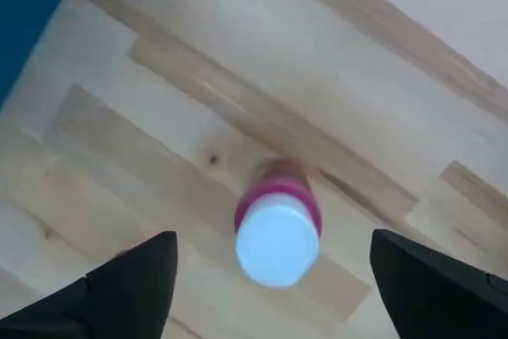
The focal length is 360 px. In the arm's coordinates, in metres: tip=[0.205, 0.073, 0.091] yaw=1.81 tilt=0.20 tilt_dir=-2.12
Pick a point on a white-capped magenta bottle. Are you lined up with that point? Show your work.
White-capped magenta bottle: at (278, 222)
Spot straight below the gripper: (283, 245)
Offset right in the image: about -0.001 m
Offset up in the image: about 0.007 m
Image right, in the arm's axes = (cos(yaw), sin(yaw)) = (cos(1.81), sin(1.81)) = (-0.237, 0.972)
Image up, in the arm's axes = (-sin(yaw), cos(yaw)) = (-0.972, -0.237)
Move = offset right * image right + offset up * image up = -0.001 * (-0.237, 0.972) + 0.007 * (-0.972, -0.237) = (-0.007, -0.003) m
Goal = tip + move = (0.205, 0.073) + (-0.007, -0.003) = (0.198, 0.070) m
Distance to move = sqrt((-0.007)^2 + (-0.003)^2) = 0.008 m
Lined up (within 0.02 m)? 0.008 < 0.02, so yes
